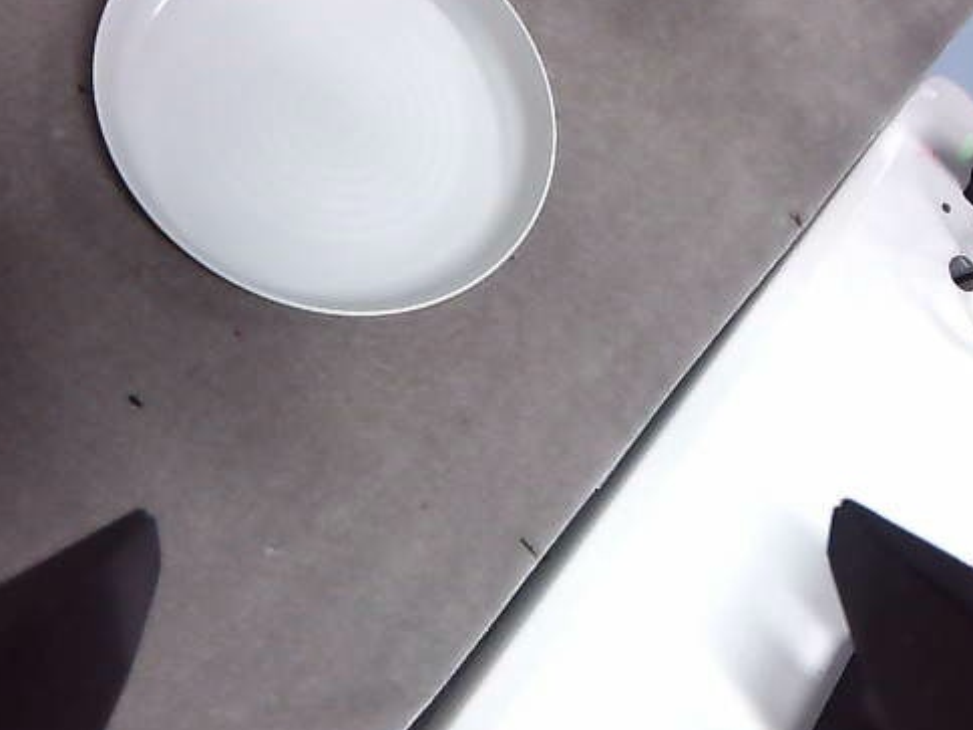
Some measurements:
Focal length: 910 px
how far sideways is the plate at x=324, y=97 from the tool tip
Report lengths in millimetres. left: 73
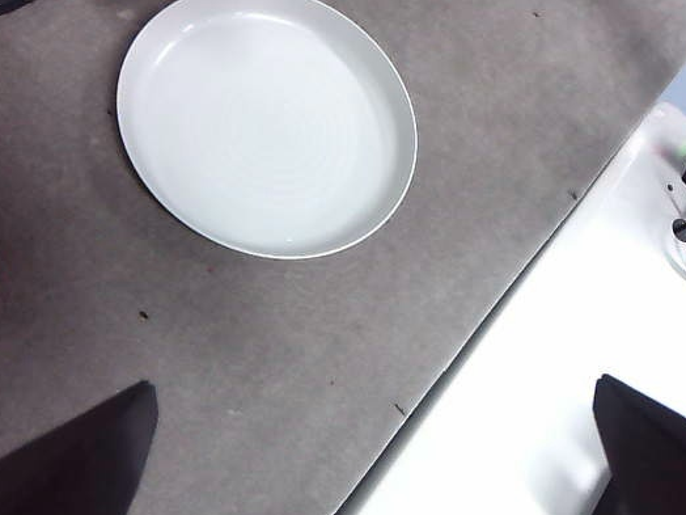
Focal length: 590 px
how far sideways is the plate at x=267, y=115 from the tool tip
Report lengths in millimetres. left: 72
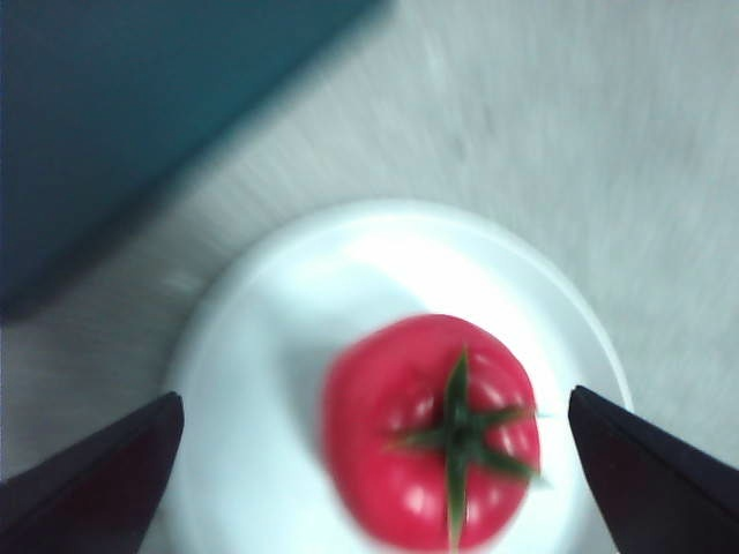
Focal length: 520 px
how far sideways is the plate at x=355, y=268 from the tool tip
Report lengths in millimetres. left: 12
